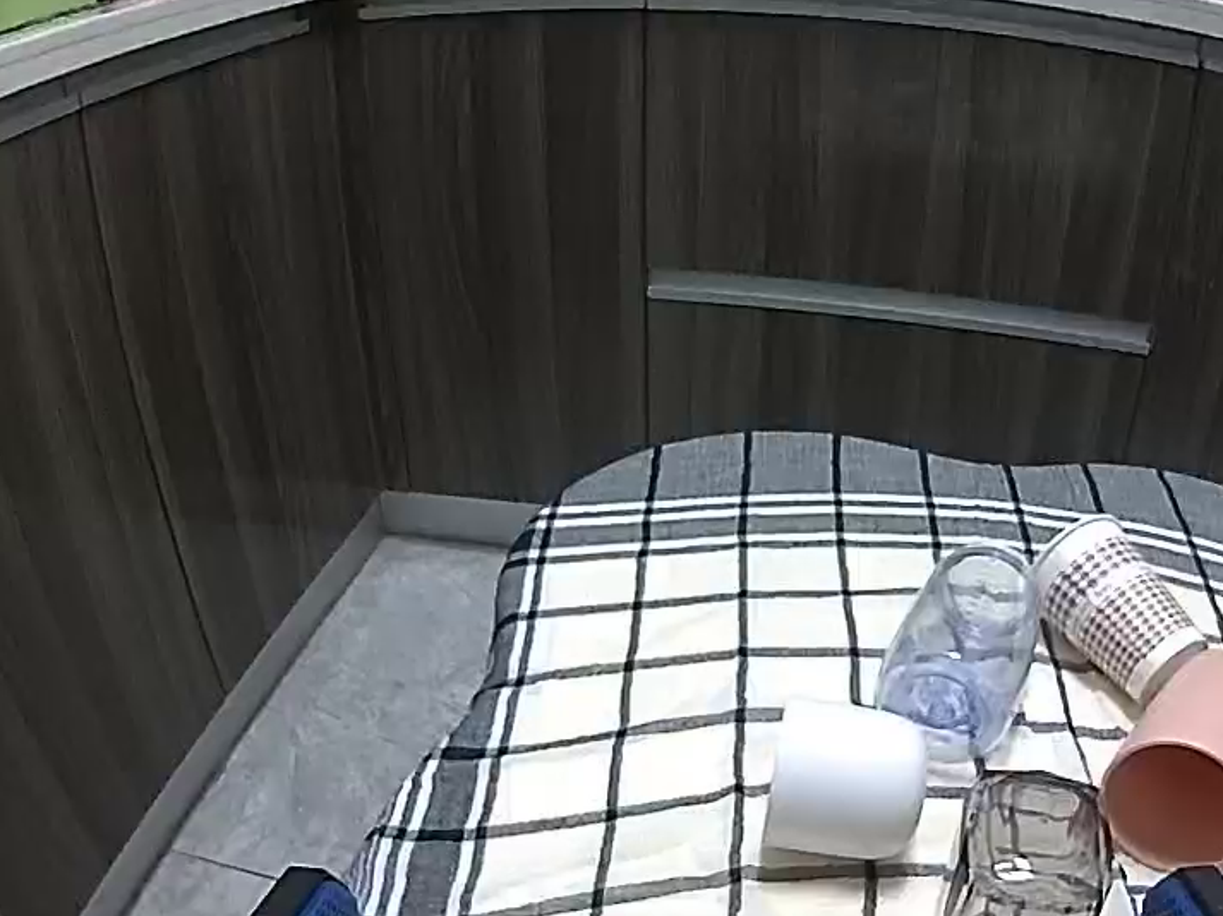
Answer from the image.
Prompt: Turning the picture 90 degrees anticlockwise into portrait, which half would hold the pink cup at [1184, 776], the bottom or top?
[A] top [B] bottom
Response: [A]

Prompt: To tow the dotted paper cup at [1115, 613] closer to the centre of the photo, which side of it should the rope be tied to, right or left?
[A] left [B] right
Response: [A]

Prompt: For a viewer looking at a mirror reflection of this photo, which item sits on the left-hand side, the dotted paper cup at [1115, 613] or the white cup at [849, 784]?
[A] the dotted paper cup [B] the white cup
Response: [A]

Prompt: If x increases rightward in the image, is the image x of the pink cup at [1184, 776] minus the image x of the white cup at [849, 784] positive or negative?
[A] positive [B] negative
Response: [A]

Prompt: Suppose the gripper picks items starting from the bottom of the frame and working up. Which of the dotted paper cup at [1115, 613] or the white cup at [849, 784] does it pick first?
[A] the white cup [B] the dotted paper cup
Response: [A]

